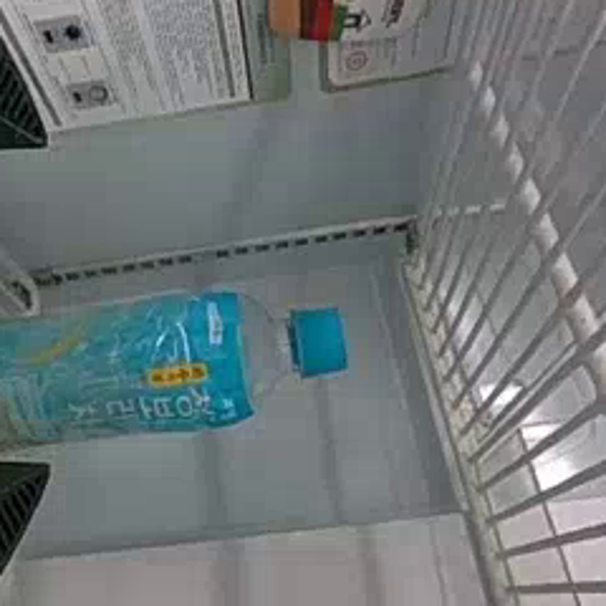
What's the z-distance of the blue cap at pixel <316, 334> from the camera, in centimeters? Around 23.6 cm.
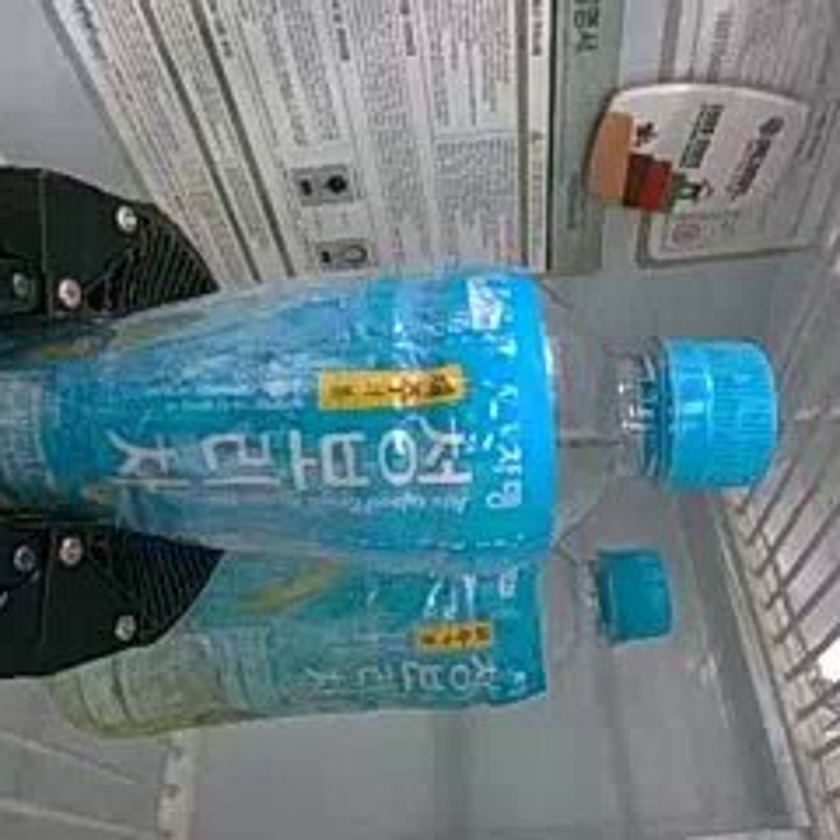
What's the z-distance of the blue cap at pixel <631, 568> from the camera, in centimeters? Around 25.3 cm.
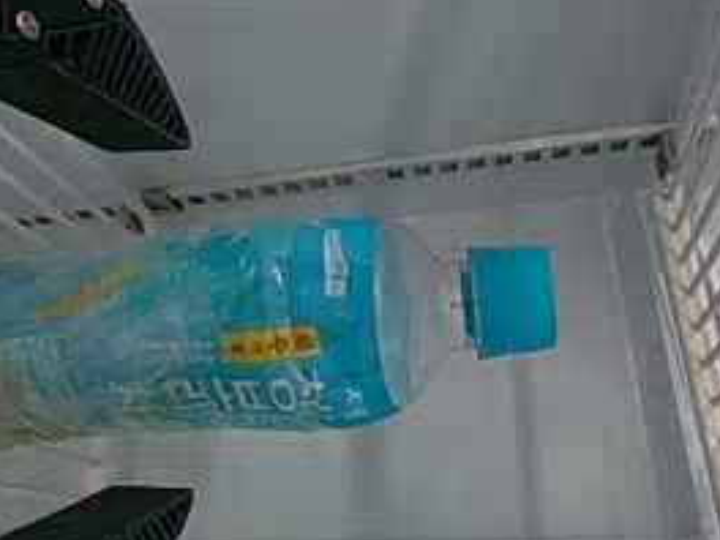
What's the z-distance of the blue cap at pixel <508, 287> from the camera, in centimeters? Around 15.2 cm.
